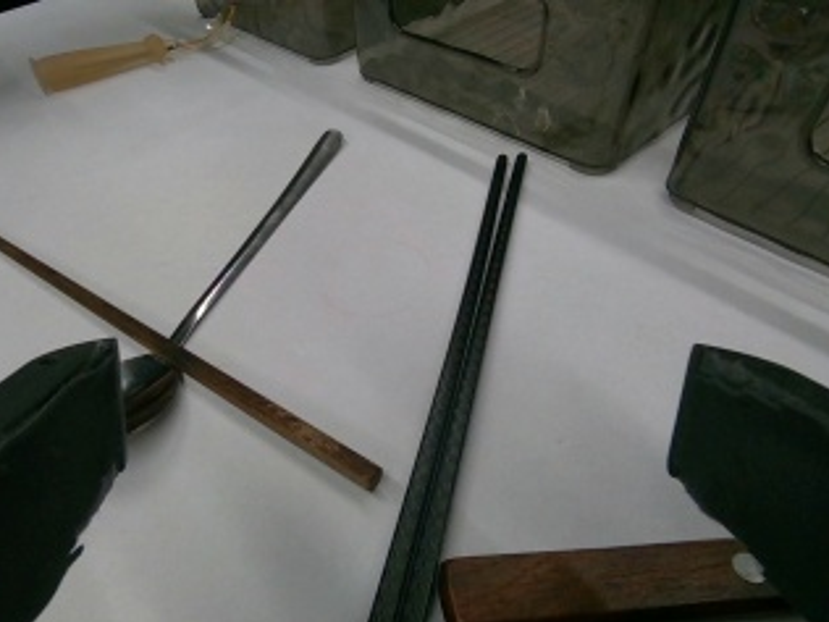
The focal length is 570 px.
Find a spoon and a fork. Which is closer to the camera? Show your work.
Spoon: at (234, 271), depth ~ 21.2 cm
Fork: at (625, 586), depth ~ 11.5 cm
Compare the depths: 11.5 < 21.2
Closer: fork
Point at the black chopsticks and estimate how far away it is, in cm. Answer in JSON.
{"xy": [457, 381], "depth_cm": 16.4}
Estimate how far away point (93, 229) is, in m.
0.244
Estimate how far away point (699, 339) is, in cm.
16.4
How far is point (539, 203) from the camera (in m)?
0.214
